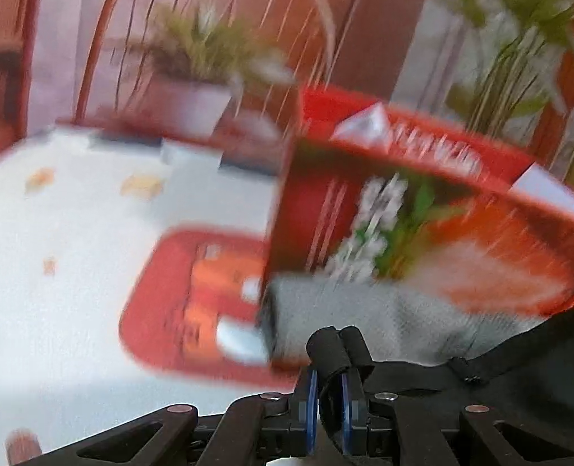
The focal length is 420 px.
From where this photo was taken, how far away is the white tablecloth at pixel column 25, row 303? A rough figure will do.
Answer:
231 millimeters
Am I right that the spot at column 392, row 175 is closer to the camera than the spot at column 206, row 99, or not? (yes/no)
Answer:
Yes
How far is the grey knitted cloth at pixel column 390, row 314 from me, looking through this camera? A rough figure will do.
Answer:
250 millimeters
In terms of distance to the camera, which is greater: the spot at column 202, row 6 or the spot at column 371, row 204?
Answer:
The spot at column 202, row 6
Estimate the camera's range to the spot at column 387, row 314. A rough figure will do.
Answer:
249 millimeters
Compute the depth of the spot at column 32, row 68 in camera coordinates. A rough figure will do.
Answer:
592 millimeters
What is the distance between the camera and the spot at column 156, row 382? A rough figure will do.
Answer:
208 millimeters
